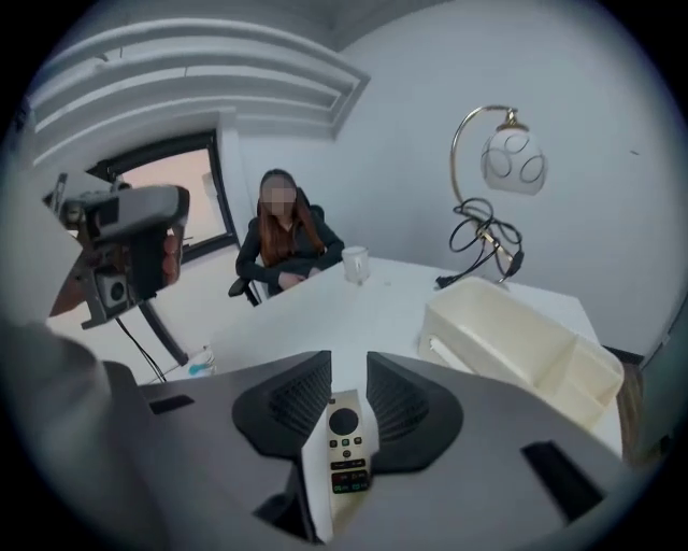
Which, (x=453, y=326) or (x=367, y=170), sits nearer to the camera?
(x=453, y=326)

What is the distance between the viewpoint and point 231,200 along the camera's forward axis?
0.94 metres

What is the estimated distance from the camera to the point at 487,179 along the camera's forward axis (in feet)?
0.75

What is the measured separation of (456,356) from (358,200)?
5.084ft

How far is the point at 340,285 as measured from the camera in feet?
1.59

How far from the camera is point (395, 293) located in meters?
0.41

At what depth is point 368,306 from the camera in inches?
14.75

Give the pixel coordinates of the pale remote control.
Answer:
(343, 449)

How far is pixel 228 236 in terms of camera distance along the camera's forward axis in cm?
116.7

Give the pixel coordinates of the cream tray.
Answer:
(516, 347)

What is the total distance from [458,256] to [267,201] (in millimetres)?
1302

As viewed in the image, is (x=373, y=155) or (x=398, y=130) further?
(x=373, y=155)

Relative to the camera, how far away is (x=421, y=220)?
114.7cm

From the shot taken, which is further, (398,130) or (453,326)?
(398,130)

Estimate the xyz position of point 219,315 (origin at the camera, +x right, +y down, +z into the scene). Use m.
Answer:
(-1.162, 0.379, 1.229)

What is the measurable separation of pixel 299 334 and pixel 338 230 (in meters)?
1.47

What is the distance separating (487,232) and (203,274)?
5.568 ft

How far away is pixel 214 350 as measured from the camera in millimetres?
281

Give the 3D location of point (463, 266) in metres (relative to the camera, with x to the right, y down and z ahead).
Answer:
(0.858, -0.057, 1.056)
